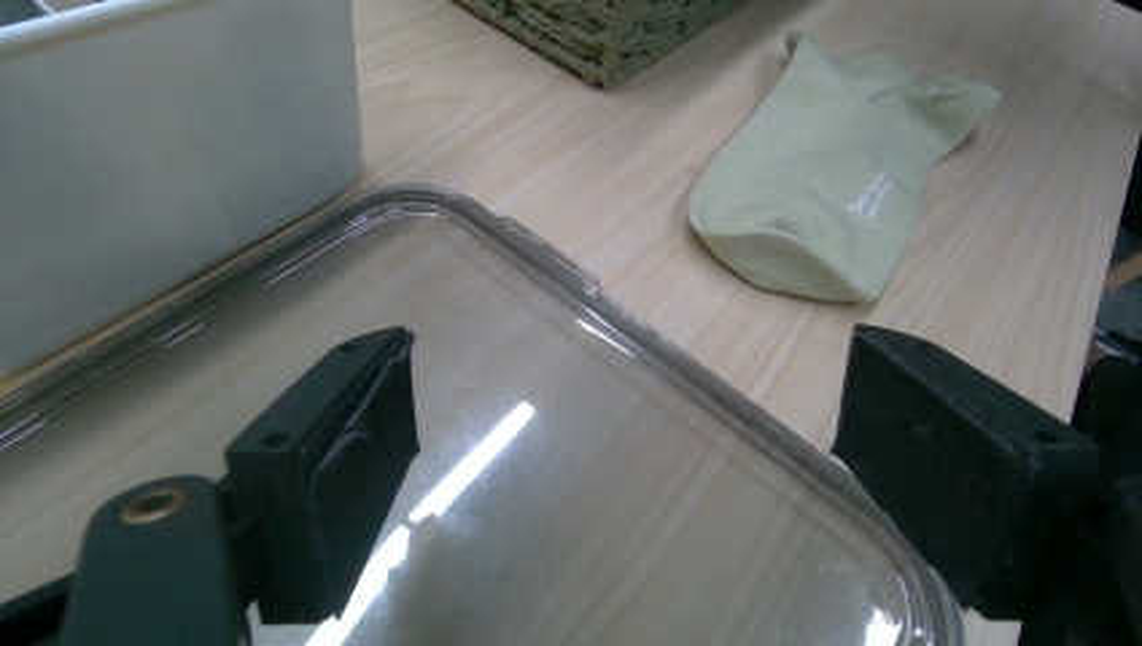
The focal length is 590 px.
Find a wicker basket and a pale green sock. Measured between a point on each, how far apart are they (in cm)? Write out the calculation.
Wicker basket: at (604, 36), depth ≈ 22.5 cm
Pale green sock: at (812, 184), depth ≈ 22.8 cm
Gap in the image plane ≈ 9.9 cm
Depth gap = 22.8 − 22.5 = 0.3 cm
Total distance = √(gap in the image plane² + depth gap²) = √(9.9² + 0.3²) = 9.9 cm
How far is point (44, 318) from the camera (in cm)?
13.0
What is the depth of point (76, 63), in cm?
10.3
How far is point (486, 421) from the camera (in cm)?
15.1
